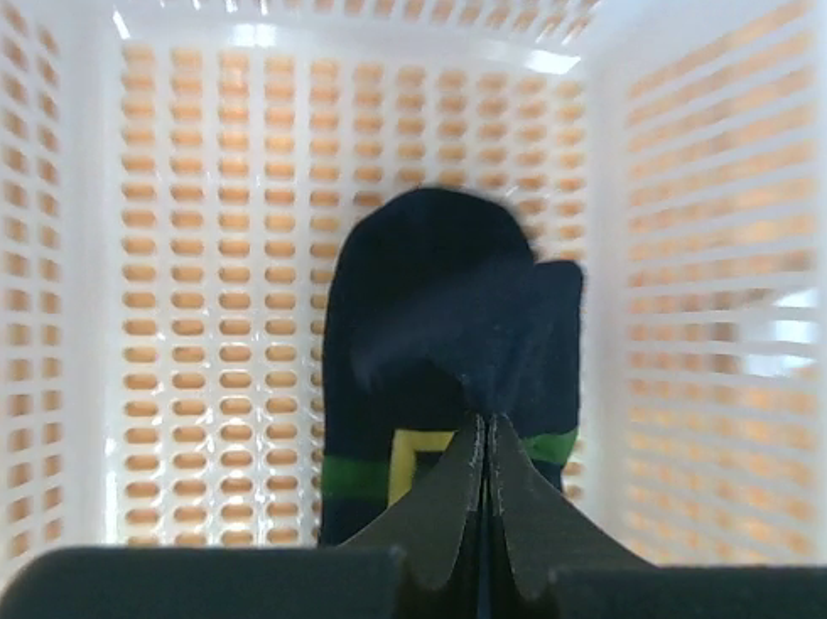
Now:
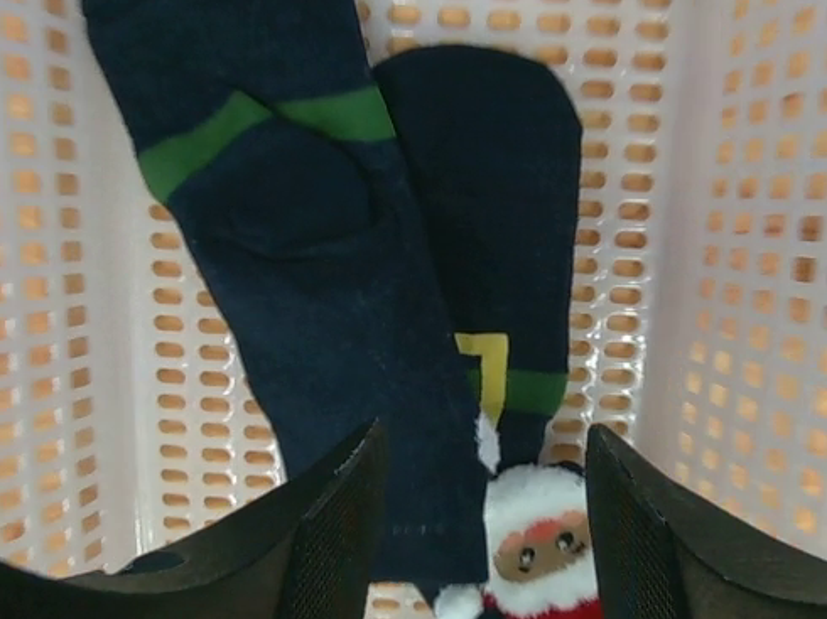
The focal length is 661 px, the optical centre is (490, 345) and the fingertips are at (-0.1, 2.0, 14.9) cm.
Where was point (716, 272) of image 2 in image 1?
[644, 344]
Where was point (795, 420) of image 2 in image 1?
[736, 453]
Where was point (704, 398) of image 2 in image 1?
[648, 452]
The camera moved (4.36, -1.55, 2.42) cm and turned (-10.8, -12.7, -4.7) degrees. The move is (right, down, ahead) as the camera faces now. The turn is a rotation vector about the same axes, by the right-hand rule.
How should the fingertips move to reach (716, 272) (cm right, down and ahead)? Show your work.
In image 1: (644, 344)
Lens distortion: small
Corrected for the turn = (644, 344) rotated by (10.8, 12.7, 4.7) degrees = (819, 233)
Disparity in x = 819 − 716 = 103 px
Pixels from centre = 819 − 490 = 329 px
Depth = (focal length × move right − pixels from centre × move ahead) / disparity = (661 × 4.36 − 329 × 2.42) / 103 = (2881.96 − 796.18) / 103 = 2085.78 / 103 = 20.3 cm
Right of the camera = (x − centre x) × depth / focal length = (716 − 490) × 20.3 / 661 = 6.9 cm
Down from the camera = (y − centre y) × depth / focal length = (272 − 345) × 20.3 / 661 = -2.2 cm
Offset = (right, down, depth) − fingertips = (6.9, -2.2, 20.3) − (-0.1, 2.0, 14.9) = (7.0, -4.2, 5.4) cm
If I closed now, would that point be between the fingertips? no
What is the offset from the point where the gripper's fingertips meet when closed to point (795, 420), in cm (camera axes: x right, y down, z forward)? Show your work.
In image 1: (736, 453)
Lens distortion: small
Corrected for the turn = (736, 453) rotated by (10.8, 12.7, 4.7) degrees = (909, 360)
Disparity in x = 909 − 795 = 114 px
Pixels from centre = 909 − 490 = 419 px
Depth = (focal length × move right − pixels from centre × move ahead) / disparity = (661 × 4.36 − 419 × 2.42) / 114 = (2881.96 − 1013.98) / 114 = 1867.98 / 114 = 16.4 cm
Right of the camera = (x − centre x) × depth / focal length = (795 − 490) × 16.4 / 661 = 7.6 cm
Down from the camera = (y − centre y) × depth / focal length = (420 − 345) × 16.4 / 661 = 1.9 cm
Offset = (right, down, depth) − fingertips = (7.6, 1.9, 16.4) − (-0.1, 2.0, 14.9) = (7.7, -0.1, 1.5) cm
If I closed now, would that point be between the fingertips? no
